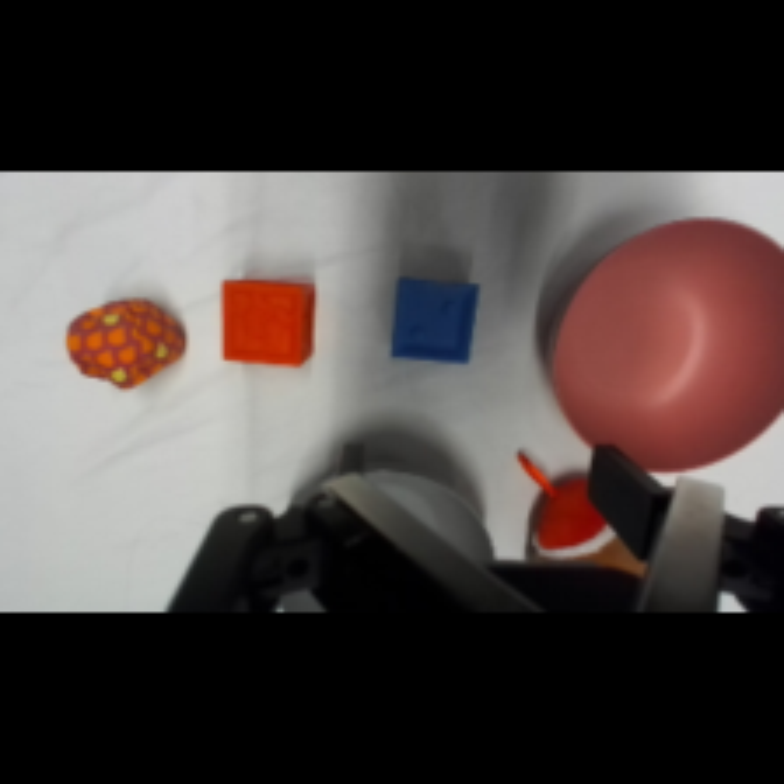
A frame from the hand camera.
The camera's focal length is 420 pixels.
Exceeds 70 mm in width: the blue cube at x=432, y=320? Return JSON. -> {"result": false}
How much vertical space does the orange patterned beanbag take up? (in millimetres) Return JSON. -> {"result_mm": 58}
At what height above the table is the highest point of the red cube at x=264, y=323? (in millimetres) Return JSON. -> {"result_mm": 50}
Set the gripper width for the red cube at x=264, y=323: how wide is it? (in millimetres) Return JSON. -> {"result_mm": 58}
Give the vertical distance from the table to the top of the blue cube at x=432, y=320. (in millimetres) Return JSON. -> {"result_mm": 49}
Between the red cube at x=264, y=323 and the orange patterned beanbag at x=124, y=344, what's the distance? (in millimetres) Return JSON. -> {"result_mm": 99}
